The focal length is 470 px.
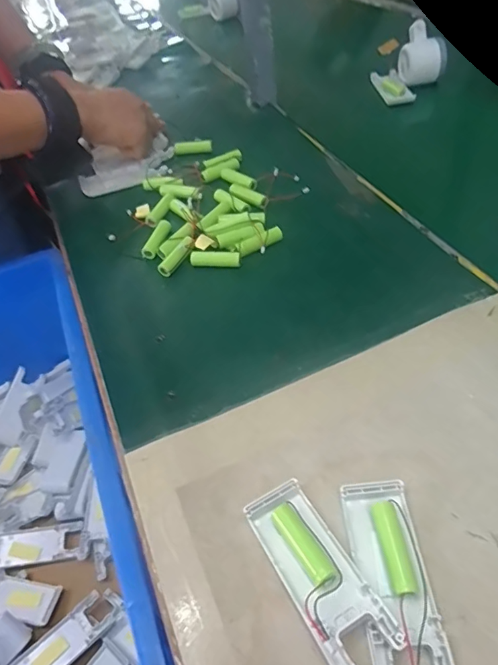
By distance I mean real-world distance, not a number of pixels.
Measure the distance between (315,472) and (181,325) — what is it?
17.5cm

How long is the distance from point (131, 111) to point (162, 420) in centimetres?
40.5

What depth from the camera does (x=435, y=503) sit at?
288 mm

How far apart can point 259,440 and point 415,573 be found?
0.125 meters

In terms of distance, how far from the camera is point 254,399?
1.159 feet

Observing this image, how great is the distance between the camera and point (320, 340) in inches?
15.13

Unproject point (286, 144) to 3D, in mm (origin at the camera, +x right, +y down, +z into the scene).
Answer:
(50, -252, 626)

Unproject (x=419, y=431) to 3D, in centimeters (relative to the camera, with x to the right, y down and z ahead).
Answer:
(11.7, 6.8, 31.9)

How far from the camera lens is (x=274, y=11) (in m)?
2.001

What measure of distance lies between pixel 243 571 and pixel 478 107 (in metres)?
1.028

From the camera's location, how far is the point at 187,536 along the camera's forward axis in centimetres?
28.7

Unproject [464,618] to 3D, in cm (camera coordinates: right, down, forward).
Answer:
(11.5, 15.2, 24.7)

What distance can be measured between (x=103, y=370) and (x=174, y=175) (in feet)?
0.913

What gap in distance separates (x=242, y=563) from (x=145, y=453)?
101 millimetres

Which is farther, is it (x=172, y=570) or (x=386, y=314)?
(x=386, y=314)

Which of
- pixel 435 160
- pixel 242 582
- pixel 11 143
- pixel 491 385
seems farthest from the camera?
pixel 435 160

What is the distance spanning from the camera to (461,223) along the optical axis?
3.319ft

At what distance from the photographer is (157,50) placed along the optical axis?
3.082 ft

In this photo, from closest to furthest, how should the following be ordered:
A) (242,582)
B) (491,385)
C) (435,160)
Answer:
(242,582)
(491,385)
(435,160)

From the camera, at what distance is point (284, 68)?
220.2 cm

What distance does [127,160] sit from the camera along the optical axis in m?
0.621

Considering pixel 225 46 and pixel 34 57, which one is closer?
pixel 34 57

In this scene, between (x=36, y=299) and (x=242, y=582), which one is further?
(x=36, y=299)
